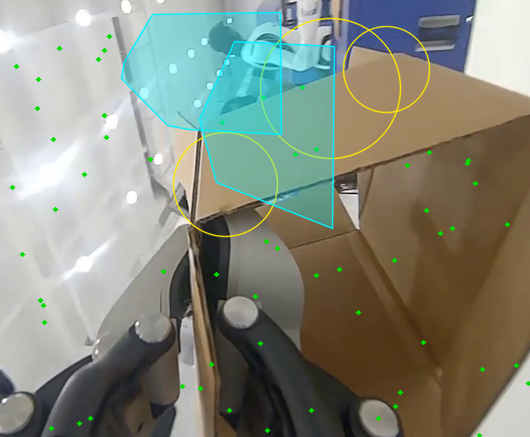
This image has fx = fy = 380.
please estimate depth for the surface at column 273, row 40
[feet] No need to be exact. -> 7
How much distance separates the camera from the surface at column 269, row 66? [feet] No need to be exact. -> 8
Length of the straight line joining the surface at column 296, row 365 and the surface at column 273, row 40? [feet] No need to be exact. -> 8
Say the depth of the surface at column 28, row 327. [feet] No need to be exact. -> 12
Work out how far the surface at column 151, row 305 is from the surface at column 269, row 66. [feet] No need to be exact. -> 8
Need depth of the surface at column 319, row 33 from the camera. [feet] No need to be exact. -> 7
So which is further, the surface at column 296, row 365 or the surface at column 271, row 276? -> surface at column 271, row 276
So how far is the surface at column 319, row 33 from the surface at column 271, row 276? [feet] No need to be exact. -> 8
